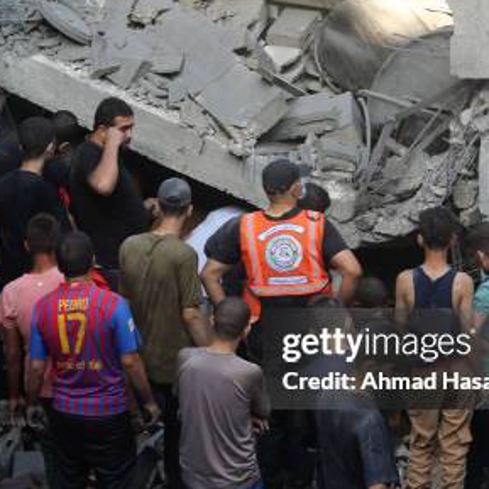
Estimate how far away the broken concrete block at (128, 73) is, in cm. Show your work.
Edge pixels: (117, 87), (145, 60)
True size ≈ 27.4 cm
Apparent size = sqrt((145 - 117)^2 + (87 - 60)^2) = 39 px
Focal length ≈ 1490 px
Depth = focal length * true size / apparent size = 1490 * 27.4 / 39 = 1046.8 cm
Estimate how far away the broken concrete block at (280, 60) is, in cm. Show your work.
Edge pixels: (262, 50), (302, 50)
True size ≈ 29.4 cm
Apparent size = 302 - 262 = 40 px
Depth = focal length * true size / apparent size = 1490 * 29.4 / 40 = 1095.2 cm
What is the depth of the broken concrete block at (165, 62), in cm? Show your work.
Edge pixels: (149, 61), (184, 61)
True size ≈ 24.6 cm
Apparent size = 184 - 149 = 35 px
Depth = focal length * true size / apparent size = 1490 * 24.6 / 35 = 1047.3 cm
